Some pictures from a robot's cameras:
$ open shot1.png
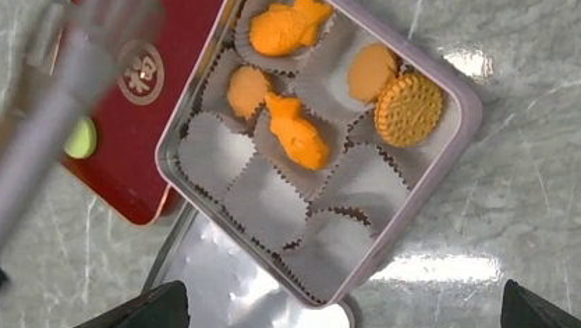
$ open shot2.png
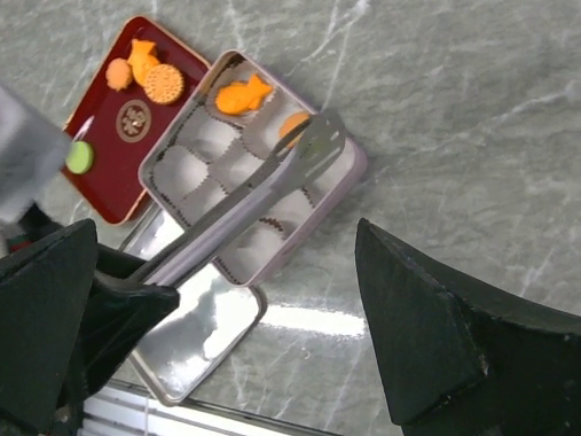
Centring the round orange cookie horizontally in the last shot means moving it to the right.
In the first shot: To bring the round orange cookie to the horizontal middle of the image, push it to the left.
